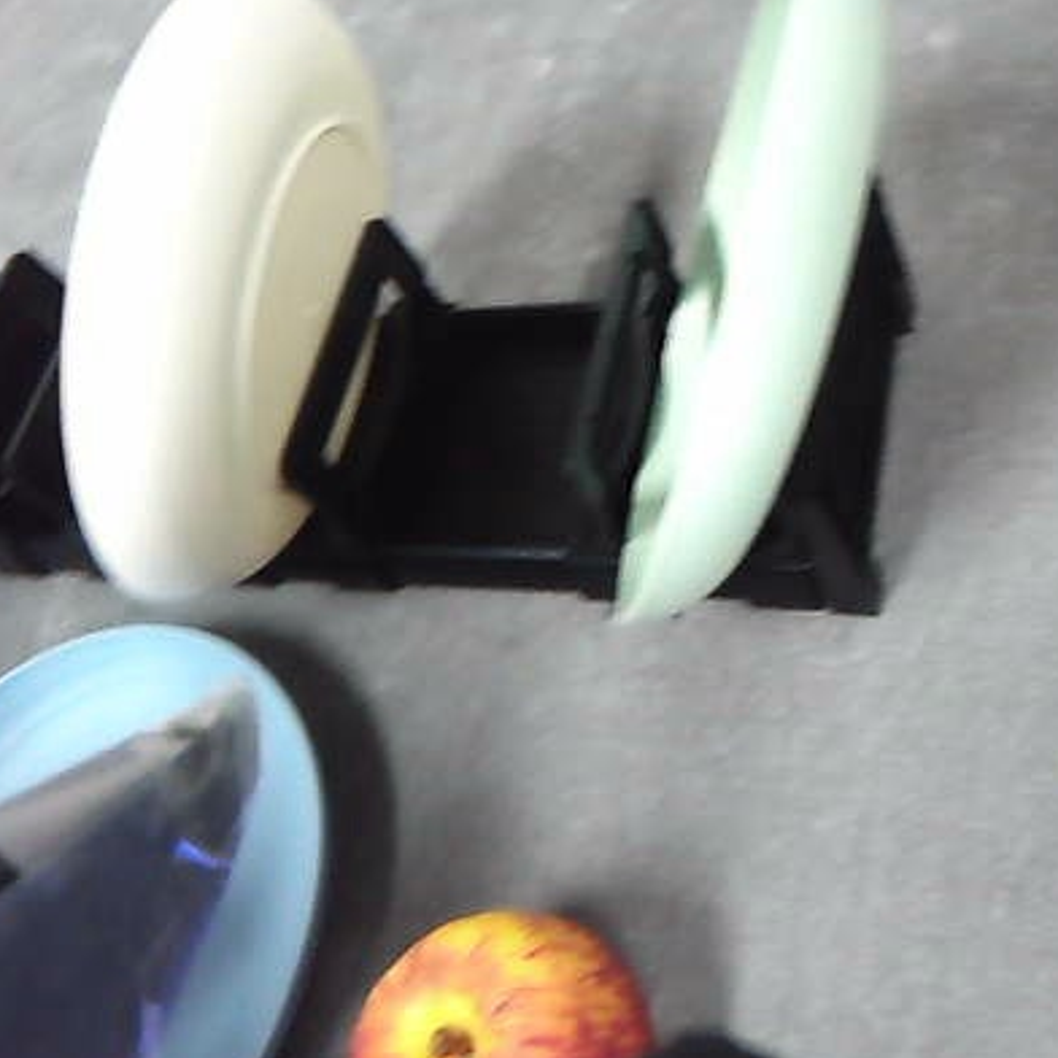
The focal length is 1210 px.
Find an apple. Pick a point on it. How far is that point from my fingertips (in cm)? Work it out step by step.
Where the fingertips would meet: at (684, 722), depth ≈ 13.4 cm
Apple: at (506, 1024), depth ≈ 28.5 cm
Ahead = object depth - fingertip depth = 28.5 - 13.4 = 15.1 cm
Right of the fingertips ≈ -4.2 cm
Down from the fingertips ≈ 9.9 cm
Total distance = √(ahead² + right² + down²) = √(15.1² + (-4.2)² + 9.9²) = 18.5 cm
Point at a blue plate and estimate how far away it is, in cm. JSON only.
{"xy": [90, 692], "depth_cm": 44.4}
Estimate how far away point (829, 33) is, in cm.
24.9
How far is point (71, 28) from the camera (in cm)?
71.3
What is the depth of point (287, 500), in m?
0.391
